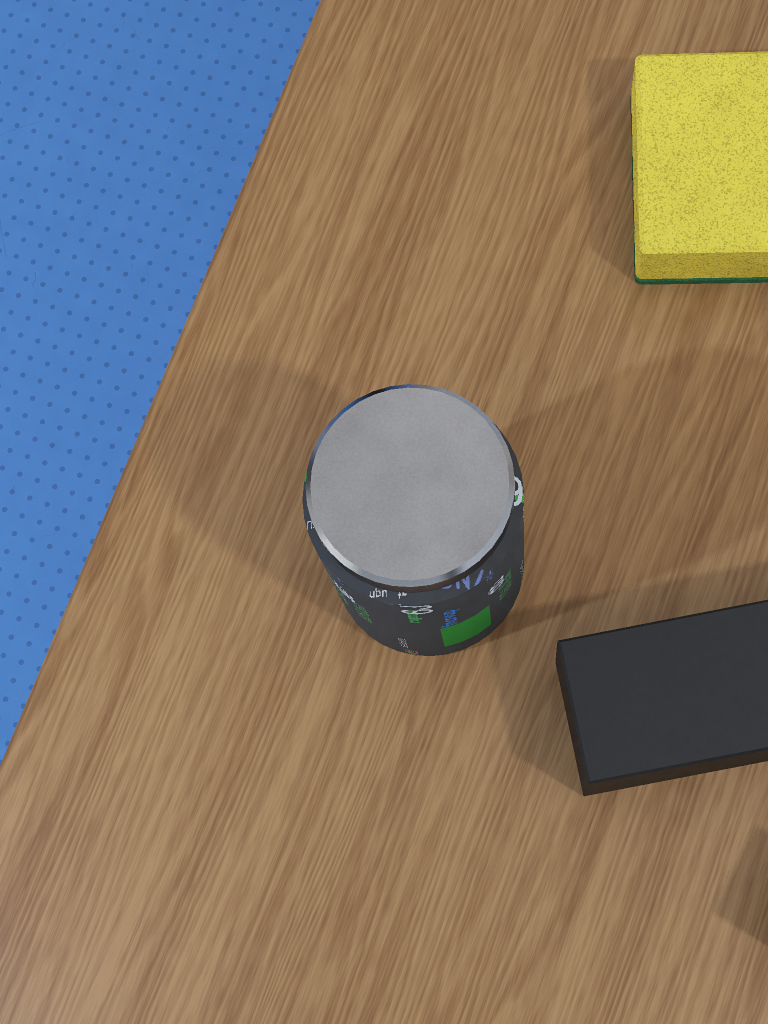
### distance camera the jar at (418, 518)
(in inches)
25.4

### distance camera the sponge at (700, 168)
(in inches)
30.6

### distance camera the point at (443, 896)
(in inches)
29.6

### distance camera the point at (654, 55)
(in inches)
31.2

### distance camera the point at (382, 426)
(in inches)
25.8

